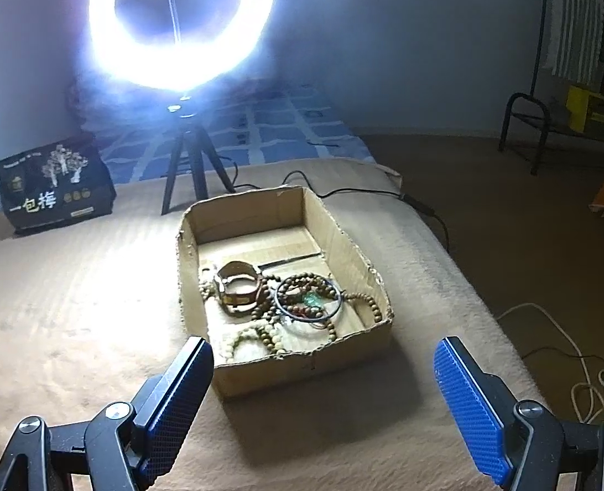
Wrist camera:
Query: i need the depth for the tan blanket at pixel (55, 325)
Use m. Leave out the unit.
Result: 0.339
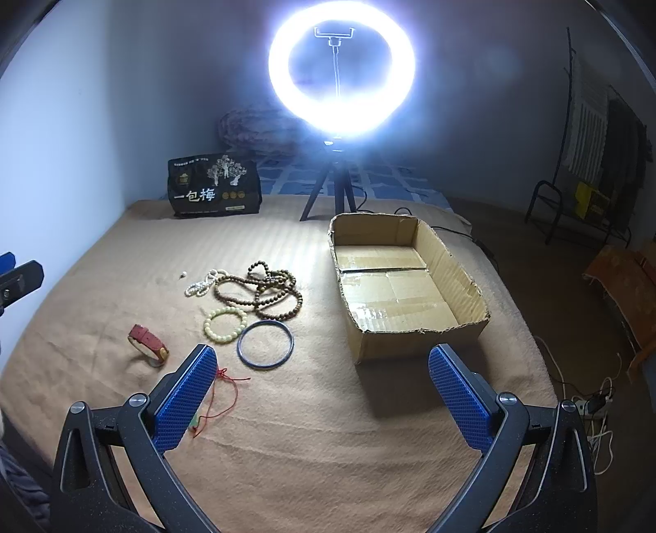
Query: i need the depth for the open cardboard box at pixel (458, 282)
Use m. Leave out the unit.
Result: 0.320
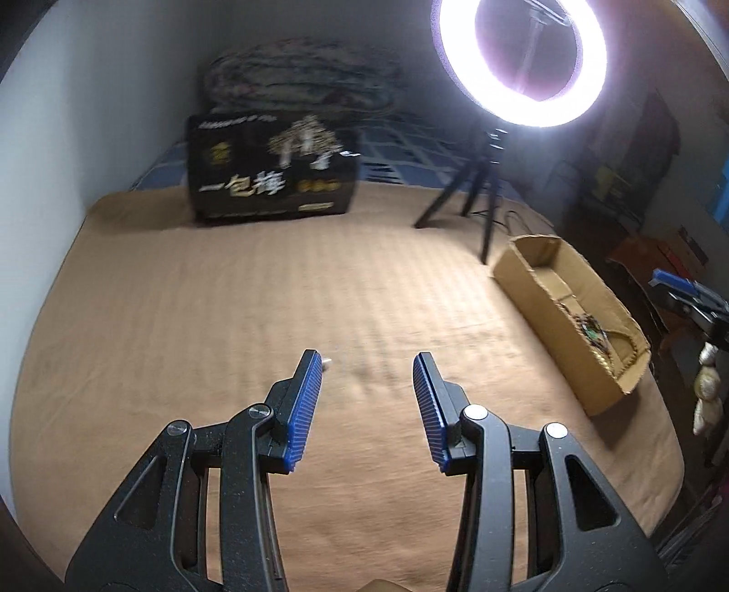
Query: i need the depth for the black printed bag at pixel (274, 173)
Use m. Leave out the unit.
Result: 0.333
